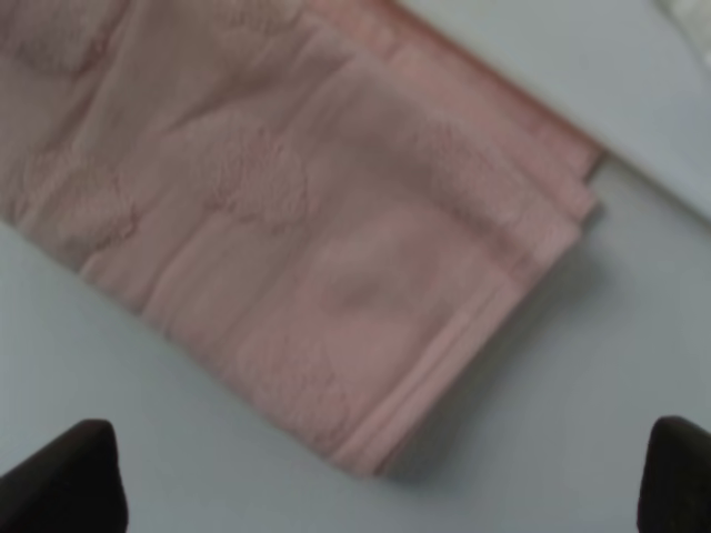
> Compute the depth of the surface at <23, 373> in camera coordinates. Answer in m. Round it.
~0.22 metres
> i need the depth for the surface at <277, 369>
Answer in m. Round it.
~0.20 metres
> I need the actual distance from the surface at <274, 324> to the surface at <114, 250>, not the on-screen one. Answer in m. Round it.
~0.05 metres
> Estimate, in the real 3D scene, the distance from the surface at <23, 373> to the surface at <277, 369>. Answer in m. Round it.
~0.09 metres
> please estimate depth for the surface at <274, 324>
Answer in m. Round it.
~0.20 metres
